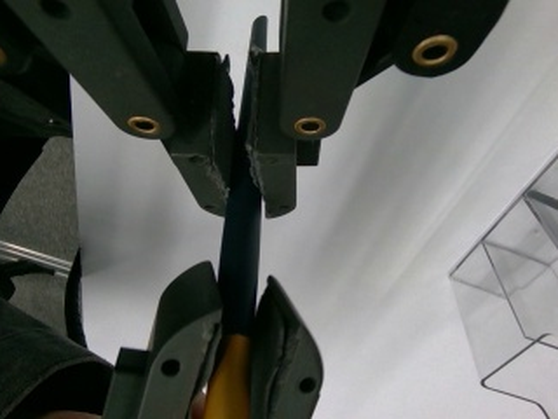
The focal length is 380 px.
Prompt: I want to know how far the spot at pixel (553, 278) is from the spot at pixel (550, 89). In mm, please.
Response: Roughly 101 millimetres

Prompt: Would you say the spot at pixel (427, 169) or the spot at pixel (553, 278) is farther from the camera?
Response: The spot at pixel (427, 169)

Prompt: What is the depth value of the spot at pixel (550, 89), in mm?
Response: Roughly 201 millimetres

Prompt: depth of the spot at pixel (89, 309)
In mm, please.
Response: Roughly 368 millimetres

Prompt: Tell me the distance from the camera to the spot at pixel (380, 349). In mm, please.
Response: Roughly 346 millimetres

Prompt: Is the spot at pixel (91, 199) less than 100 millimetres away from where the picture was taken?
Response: No

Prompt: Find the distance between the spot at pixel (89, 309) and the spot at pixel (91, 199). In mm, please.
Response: Roughly 138 millimetres

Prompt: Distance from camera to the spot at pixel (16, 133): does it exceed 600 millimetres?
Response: No

